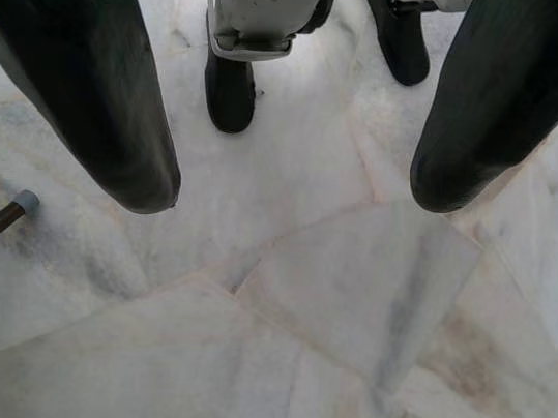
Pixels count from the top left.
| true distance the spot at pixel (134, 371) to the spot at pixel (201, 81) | 447 mm |
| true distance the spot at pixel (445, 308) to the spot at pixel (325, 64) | 468 mm |
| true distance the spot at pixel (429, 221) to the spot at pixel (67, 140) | 695 mm |
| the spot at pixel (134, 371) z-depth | 618 mm |
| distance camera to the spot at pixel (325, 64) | 649 mm |
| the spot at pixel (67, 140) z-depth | 78 mm |
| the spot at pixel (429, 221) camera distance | 704 mm |
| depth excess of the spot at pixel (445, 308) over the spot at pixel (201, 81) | 108 mm |
